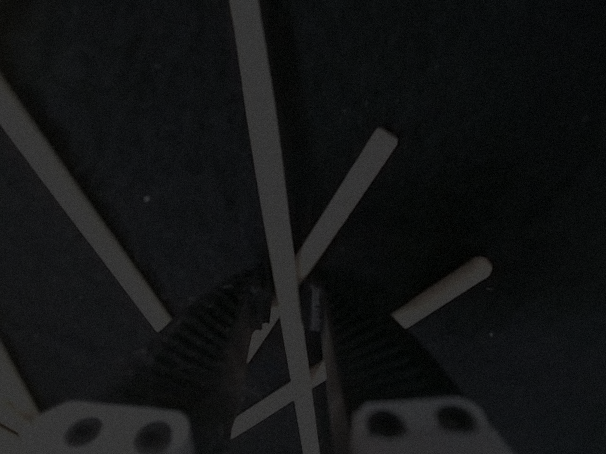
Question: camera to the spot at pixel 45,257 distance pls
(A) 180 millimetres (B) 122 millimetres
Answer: (B) 122 millimetres

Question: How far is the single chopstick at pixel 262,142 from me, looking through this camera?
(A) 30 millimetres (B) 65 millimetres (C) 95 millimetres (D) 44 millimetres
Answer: (C) 95 millimetres

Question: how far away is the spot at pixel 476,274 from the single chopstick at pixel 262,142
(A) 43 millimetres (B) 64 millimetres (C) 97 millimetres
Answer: (B) 64 millimetres

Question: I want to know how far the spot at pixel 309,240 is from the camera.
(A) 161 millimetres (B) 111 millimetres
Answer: (B) 111 millimetres

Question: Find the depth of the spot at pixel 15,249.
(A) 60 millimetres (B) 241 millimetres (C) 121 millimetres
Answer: (C) 121 millimetres

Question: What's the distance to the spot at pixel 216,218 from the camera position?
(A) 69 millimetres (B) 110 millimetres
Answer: (B) 110 millimetres

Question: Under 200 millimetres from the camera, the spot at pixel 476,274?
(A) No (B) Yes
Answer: (B) Yes

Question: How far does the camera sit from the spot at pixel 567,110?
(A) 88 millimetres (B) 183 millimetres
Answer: (A) 88 millimetres

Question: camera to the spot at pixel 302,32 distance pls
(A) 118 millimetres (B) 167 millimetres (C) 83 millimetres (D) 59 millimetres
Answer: (C) 83 millimetres

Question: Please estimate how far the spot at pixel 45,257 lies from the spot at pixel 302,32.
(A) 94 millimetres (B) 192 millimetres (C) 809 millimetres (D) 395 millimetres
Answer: (A) 94 millimetres

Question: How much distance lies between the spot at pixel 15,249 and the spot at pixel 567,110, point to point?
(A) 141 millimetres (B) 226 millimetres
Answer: (A) 141 millimetres

